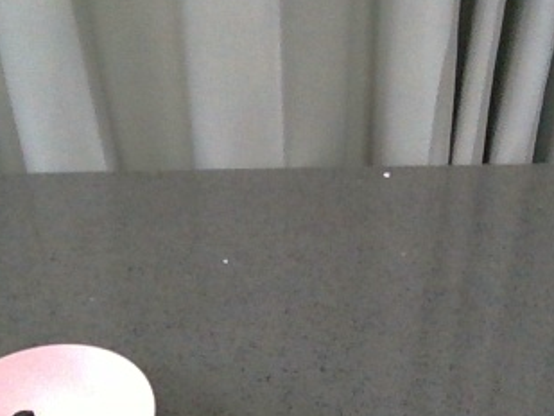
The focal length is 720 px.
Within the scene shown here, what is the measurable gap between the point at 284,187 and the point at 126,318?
23.6cm

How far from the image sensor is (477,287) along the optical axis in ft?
1.752

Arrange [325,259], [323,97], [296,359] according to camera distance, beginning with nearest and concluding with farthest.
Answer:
[296,359] → [325,259] → [323,97]

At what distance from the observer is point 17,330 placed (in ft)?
1.610

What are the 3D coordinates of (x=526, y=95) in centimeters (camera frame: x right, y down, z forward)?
(23.3, -10.4, 67.8)

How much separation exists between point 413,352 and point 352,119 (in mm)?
313

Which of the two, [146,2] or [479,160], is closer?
[146,2]

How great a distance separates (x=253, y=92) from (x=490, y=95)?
0.737ft

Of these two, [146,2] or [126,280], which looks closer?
[126,280]

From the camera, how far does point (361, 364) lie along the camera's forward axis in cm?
45.6

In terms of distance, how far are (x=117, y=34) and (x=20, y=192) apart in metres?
0.175

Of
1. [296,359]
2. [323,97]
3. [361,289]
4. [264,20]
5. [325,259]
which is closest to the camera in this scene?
[296,359]

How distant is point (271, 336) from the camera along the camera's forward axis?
1.584 ft

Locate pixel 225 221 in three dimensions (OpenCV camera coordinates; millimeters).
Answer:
(-45, 12, 626)

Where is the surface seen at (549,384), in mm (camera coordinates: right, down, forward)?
(171, 111, 439)

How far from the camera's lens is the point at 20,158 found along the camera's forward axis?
75.5 cm

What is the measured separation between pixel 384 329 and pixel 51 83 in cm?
40.4

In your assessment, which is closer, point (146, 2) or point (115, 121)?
point (146, 2)

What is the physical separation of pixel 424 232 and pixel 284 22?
0.225 metres

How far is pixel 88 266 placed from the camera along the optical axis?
0.563 m

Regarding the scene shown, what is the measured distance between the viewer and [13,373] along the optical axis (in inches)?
15.84

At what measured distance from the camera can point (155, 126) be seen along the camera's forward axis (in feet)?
2.421

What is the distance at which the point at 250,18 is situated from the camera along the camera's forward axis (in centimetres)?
65.5
